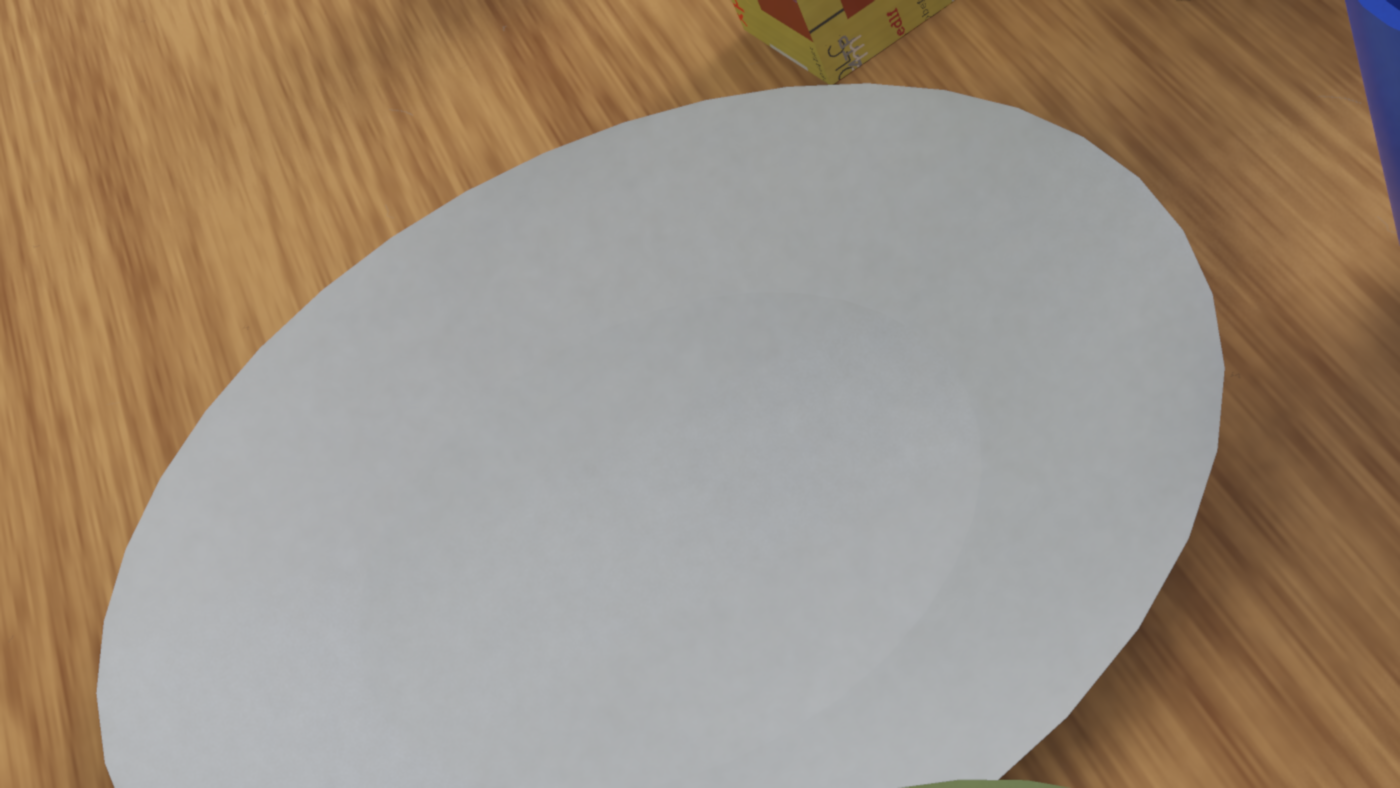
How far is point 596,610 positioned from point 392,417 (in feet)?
0.251

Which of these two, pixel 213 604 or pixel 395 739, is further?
pixel 213 604

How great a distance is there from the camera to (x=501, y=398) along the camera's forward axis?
0.477m

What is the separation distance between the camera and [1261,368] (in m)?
0.414

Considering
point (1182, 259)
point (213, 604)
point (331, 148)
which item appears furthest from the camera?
point (331, 148)

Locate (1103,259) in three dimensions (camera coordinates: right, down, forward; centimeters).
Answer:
(7.1, -2.4, 42.5)

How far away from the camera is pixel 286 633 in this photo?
17.41 inches

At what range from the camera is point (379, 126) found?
0.576 metres

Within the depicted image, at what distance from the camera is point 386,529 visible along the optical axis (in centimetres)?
46.1

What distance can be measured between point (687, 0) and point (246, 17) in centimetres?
13.9

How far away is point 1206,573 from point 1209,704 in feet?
0.087

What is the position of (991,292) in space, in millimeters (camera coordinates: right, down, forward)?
(53, -19, 439)

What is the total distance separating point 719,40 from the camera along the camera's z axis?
0.549m

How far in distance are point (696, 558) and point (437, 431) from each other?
0.075 meters

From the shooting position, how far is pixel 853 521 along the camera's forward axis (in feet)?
1.370

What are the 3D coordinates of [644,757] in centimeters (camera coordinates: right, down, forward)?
(-0.9, 6.0, 39.6)

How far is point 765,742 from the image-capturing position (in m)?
0.389

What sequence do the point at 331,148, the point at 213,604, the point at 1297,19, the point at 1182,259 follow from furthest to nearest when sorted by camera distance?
1. the point at 331,148
2. the point at 1297,19
3. the point at 213,604
4. the point at 1182,259

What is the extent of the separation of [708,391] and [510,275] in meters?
0.059

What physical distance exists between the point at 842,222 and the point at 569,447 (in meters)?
0.069

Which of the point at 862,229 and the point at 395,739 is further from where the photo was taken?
the point at 862,229

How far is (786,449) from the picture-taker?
437 mm

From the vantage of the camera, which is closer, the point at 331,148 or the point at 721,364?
the point at 721,364
